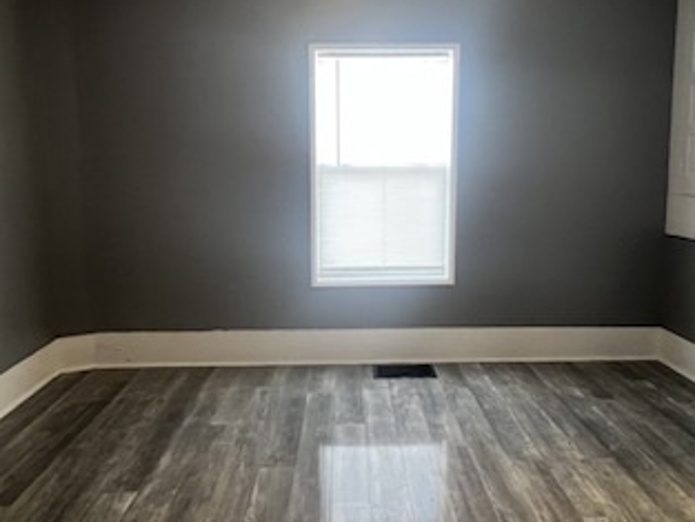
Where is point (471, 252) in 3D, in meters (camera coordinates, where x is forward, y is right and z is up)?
(3.98, 0.84, 0.07)

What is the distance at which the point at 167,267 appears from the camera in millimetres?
3972

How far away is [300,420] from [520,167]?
2.13 metres

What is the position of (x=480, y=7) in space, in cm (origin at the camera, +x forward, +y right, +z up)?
(374, 86, 162)

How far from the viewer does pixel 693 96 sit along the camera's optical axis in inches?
139

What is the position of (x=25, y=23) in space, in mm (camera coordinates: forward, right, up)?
(3582, -1898, 1415)

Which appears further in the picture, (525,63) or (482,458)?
(525,63)

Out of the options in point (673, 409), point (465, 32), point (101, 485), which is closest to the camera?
point (101, 485)

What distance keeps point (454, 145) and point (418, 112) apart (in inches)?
12.8

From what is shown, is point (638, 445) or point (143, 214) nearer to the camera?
point (638, 445)

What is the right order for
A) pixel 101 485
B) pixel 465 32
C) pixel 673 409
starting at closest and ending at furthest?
1. pixel 101 485
2. pixel 673 409
3. pixel 465 32

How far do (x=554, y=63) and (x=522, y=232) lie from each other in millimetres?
1113

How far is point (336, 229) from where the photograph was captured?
4032 mm

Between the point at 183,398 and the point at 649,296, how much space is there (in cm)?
307

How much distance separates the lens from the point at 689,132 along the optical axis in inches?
142

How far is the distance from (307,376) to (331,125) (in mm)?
1620

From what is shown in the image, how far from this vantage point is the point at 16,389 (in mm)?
3456

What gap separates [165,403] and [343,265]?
140 cm

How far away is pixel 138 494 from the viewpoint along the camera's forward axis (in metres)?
2.49

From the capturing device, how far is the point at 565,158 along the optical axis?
389 centimetres

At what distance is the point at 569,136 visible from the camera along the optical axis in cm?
386

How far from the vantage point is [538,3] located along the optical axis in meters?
3.73

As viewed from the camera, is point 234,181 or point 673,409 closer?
point 673,409
